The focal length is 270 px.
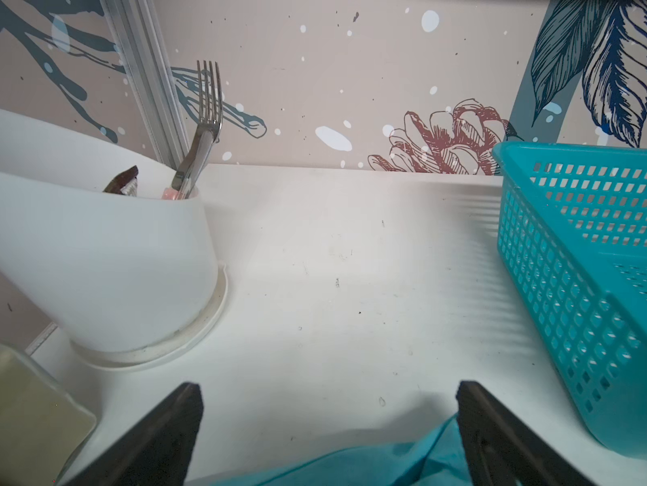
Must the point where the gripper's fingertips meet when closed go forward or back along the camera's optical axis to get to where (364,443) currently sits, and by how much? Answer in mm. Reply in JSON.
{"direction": "forward", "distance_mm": 79}

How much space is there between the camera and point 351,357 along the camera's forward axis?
217 mm

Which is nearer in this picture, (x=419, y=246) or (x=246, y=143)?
(x=419, y=246)

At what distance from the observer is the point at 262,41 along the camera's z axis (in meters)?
0.373

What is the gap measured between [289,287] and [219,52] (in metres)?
0.332

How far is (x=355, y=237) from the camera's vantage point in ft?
1.086

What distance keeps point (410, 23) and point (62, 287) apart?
439 millimetres

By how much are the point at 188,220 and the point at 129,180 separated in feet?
0.198

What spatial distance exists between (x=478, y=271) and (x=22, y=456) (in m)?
0.359

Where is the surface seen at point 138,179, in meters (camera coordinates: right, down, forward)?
(-0.141, -0.046, 0.210)

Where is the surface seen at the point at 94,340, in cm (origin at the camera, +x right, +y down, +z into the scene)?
(-15.3, 6.1, 18.7)

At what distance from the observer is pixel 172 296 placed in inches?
7.52

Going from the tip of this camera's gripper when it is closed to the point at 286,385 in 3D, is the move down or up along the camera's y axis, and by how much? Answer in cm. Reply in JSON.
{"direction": "down", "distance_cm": 4.9}

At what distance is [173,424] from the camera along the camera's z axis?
3.18 inches

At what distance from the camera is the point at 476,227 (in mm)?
347

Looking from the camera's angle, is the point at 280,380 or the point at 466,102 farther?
the point at 466,102

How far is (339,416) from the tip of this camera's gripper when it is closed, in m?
0.109

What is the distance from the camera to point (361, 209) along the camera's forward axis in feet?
1.247

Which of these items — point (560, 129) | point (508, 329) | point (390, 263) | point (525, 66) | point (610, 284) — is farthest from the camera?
point (560, 129)

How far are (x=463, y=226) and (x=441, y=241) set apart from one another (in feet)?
0.164

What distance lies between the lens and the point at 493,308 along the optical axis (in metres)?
0.251

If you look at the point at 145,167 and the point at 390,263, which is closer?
the point at 145,167

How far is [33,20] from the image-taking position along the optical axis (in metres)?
0.268

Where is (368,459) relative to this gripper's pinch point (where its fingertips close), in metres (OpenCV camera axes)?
(0.023, 0.065, 0.058)

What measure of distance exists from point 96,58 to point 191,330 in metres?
0.346

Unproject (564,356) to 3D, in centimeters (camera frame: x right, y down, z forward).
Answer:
(17.2, 7.6, 19.0)

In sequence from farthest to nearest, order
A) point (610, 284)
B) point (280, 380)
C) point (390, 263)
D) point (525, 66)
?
point (525, 66) > point (390, 263) > point (280, 380) > point (610, 284)
